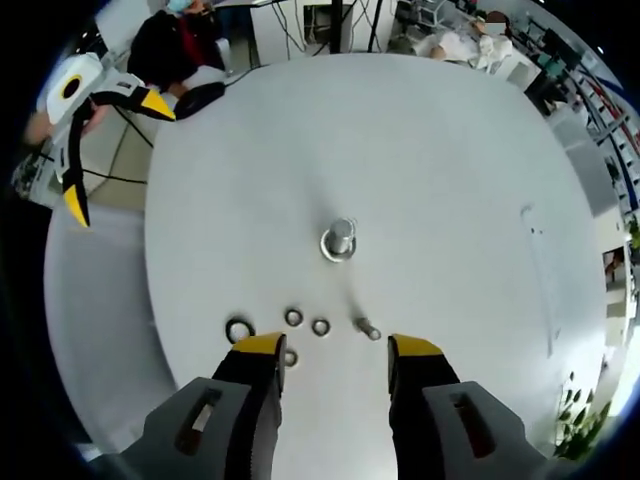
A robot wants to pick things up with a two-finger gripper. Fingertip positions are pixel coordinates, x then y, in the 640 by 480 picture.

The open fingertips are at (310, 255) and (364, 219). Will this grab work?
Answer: Yes

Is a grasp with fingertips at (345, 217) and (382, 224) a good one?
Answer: No

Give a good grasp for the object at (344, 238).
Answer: [[318, 231], [361, 245]]

